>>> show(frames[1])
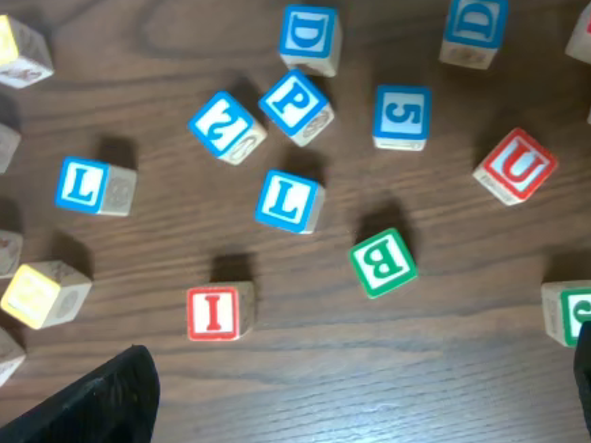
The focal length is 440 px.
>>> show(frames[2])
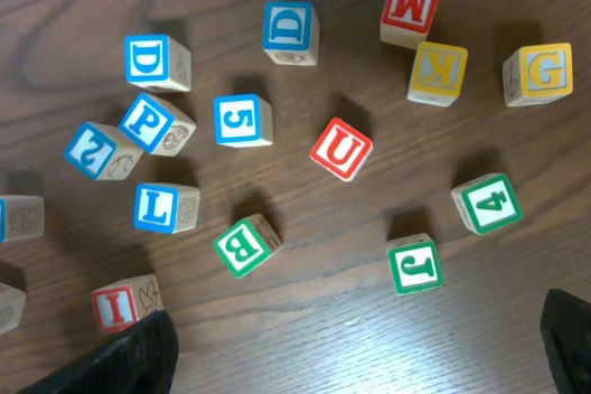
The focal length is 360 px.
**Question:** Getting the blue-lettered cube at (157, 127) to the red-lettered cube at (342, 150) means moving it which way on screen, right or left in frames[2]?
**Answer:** right

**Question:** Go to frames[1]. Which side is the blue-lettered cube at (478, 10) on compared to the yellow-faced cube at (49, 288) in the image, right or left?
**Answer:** right

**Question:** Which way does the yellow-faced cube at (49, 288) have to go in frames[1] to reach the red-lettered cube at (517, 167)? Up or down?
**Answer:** up

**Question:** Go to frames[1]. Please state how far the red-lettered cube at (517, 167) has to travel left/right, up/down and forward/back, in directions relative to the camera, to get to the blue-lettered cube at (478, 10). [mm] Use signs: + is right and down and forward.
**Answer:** (-18, -89, 7)

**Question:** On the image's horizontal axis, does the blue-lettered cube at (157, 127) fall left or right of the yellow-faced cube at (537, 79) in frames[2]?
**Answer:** left

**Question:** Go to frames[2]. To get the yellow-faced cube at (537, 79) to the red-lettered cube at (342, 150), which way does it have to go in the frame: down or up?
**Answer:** down

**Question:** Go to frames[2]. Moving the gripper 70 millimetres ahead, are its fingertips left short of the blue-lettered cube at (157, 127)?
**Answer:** yes

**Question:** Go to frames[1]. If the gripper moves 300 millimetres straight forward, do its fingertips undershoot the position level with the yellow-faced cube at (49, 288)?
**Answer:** no

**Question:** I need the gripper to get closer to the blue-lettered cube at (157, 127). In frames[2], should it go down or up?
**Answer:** up

